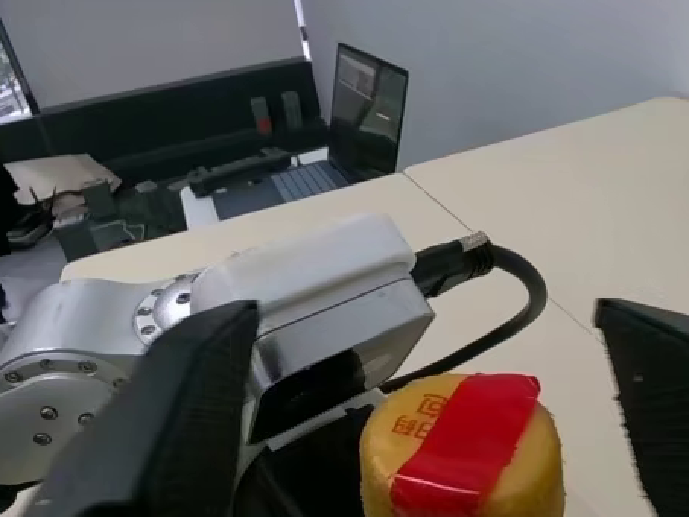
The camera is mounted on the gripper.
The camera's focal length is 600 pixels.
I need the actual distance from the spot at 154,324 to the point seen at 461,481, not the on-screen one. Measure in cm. 15.4 cm
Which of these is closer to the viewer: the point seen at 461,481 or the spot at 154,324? the point seen at 461,481
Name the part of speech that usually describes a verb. An adverb usually describes a verb.
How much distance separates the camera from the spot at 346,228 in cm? 12.9 cm
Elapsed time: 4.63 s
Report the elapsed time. The elapsed time is 4.63 s.
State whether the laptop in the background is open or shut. Open
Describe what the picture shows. A robot arm with a black cable stands by a pale table, with a yellow item with a red strip between dark gripper fingers in front and a laptop in the background.
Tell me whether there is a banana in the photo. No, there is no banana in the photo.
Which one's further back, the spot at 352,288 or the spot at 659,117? the spot at 659,117
